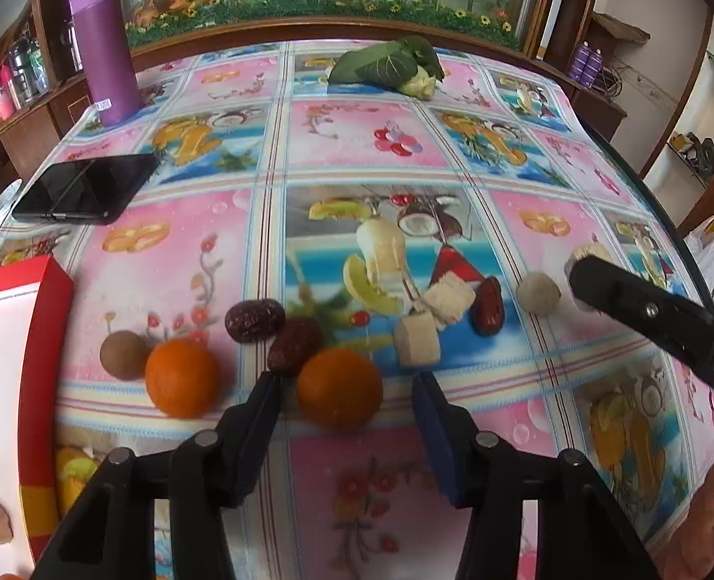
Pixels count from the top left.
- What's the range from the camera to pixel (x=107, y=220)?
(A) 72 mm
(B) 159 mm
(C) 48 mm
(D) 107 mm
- (B)
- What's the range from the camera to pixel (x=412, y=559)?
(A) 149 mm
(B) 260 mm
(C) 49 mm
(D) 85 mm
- (D)
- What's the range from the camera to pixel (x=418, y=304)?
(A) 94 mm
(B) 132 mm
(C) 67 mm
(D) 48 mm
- (B)
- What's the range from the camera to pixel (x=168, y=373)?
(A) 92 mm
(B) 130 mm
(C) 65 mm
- (A)
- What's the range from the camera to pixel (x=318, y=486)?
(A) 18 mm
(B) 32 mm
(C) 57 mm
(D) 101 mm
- (D)
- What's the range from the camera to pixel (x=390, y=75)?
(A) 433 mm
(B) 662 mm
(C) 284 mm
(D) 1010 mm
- (C)
